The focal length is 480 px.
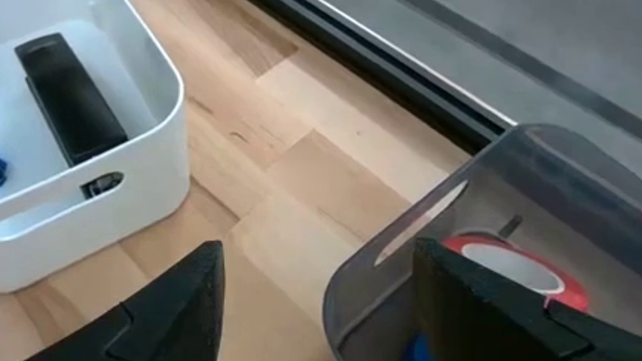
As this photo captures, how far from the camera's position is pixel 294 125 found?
30.0 centimetres

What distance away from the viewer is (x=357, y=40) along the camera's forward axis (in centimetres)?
32.6

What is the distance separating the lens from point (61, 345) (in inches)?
2.34

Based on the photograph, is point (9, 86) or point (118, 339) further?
point (9, 86)

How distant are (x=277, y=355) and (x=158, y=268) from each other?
0.076 metres

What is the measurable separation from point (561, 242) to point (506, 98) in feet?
4.483

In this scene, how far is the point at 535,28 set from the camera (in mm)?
1718

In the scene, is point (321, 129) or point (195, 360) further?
point (321, 129)

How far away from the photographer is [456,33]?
1.677 m

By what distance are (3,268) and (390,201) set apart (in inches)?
7.73

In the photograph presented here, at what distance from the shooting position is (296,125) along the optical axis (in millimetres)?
300

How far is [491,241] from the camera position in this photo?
23.9cm

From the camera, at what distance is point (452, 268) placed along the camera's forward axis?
91 mm

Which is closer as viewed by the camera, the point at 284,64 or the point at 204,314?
the point at 204,314

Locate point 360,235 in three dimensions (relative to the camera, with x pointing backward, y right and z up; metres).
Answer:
(-0.264, 0.021, -0.030)

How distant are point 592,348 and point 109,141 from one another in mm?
230

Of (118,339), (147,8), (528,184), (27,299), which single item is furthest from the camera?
(147,8)

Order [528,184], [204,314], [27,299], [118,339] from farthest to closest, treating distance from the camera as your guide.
[528,184], [27,299], [204,314], [118,339]

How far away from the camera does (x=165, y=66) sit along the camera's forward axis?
0.708 feet

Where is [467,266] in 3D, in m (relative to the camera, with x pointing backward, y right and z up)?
(-0.092, 0.027, -0.016)

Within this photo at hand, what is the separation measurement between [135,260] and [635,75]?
181.2cm

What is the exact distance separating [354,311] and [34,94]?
0.212 m

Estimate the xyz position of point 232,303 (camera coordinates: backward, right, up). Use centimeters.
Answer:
(-23.8, -4.4, -6.1)
